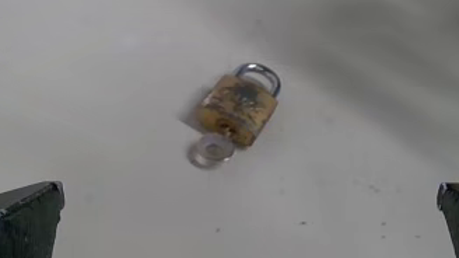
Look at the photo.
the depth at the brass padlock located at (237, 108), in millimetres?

199 millimetres.

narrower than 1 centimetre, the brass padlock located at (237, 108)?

Nope.

